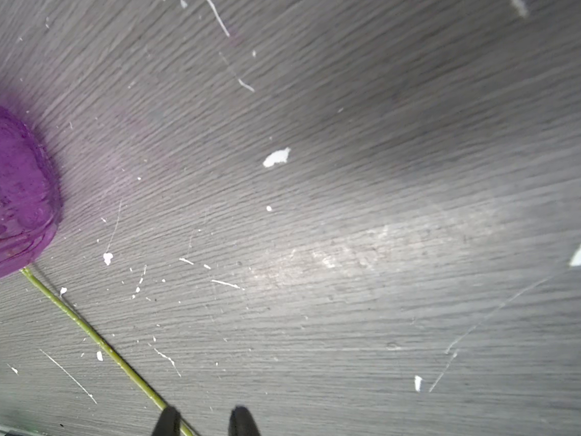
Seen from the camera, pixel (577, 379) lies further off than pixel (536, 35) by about 3 cm.
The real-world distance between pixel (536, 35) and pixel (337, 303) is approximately 11 cm.
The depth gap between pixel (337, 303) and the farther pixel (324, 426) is 3 cm.
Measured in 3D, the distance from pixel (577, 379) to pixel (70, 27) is 25 cm.
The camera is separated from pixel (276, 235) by 16 cm.
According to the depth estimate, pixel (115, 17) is 14 cm from the camera.
